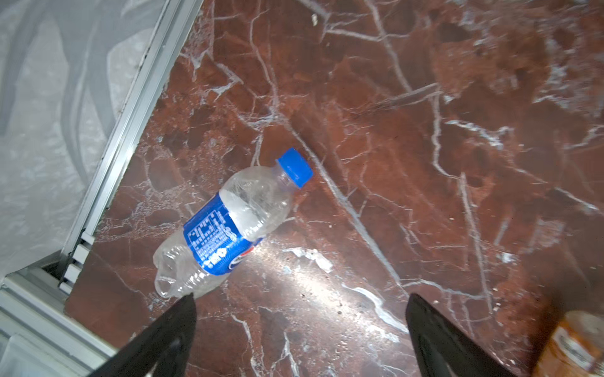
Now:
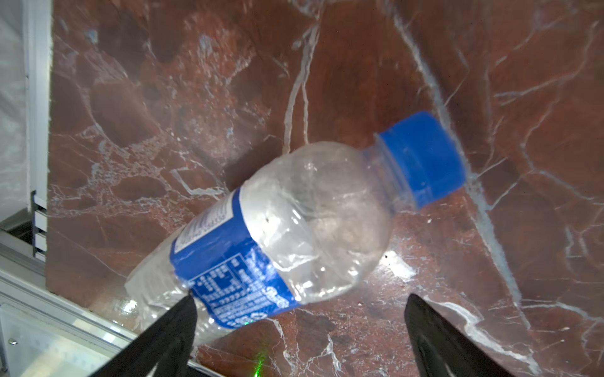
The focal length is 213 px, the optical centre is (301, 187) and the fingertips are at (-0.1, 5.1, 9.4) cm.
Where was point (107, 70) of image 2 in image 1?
[162, 153]
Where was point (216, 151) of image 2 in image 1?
[212, 191]
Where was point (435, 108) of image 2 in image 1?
[317, 166]
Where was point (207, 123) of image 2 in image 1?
[209, 177]
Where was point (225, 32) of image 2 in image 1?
[222, 137]
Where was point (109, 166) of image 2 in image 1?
[148, 204]
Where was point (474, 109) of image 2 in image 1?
[334, 165]
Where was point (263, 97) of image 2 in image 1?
[238, 163]
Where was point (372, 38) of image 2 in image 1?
[285, 139]
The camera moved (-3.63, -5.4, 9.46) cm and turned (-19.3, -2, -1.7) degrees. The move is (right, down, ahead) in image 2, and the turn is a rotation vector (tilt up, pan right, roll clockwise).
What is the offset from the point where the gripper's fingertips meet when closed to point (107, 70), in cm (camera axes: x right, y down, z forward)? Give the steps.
Same point in image 1: (162, 153)
Lens distortion: small
Without the rotation = (162, 153) rotated by (19.3, 2, 1.7) degrees = (158, 69)
Disparity in x = 158 - 107 = 51 px
Pixels from centre = 158 - 301 = -143 px
Depth = (focal length * move right - pixels from centre * move ahead) / disparity = (213 * (-3.63) - (-143) * 9.46) / 51 = (-773.19 - (-1352.78)) / 51 = 579.59 / 51 = 11.4 cm
Right of the camera: about -10.5 cm
Down from the camera: about -6.0 cm
From the fingertips = (right, down, depth) - fingertips = (-10.5, -6.0, 11.4) - (-0.1, 5.1, 9.4) = (-10.4, -11.1, 2.0) cm
Between the fingers? no
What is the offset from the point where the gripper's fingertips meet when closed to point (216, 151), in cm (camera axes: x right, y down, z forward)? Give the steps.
Same point in image 1: (212, 191)
Lens distortion: small, but non-square pixels can throw off triangulation
Depth by eye: about 12.0 cm
Right of the camera = (x - centre x) * depth / focal length = (216 - 301) * 12.0 / 213 = -4.8 cm
Down from the camera = (y - centre y) * depth / focal length = (151 - 187) * 12.0 / 213 = -2.0 cm
From the fingertips = (right, down, depth) - fingertips = (-4.8, -2.0, 12.0) - (-0.1, 5.1, 9.4) = (-4.7, -7.1, 2.6) cm
Between the fingers? no
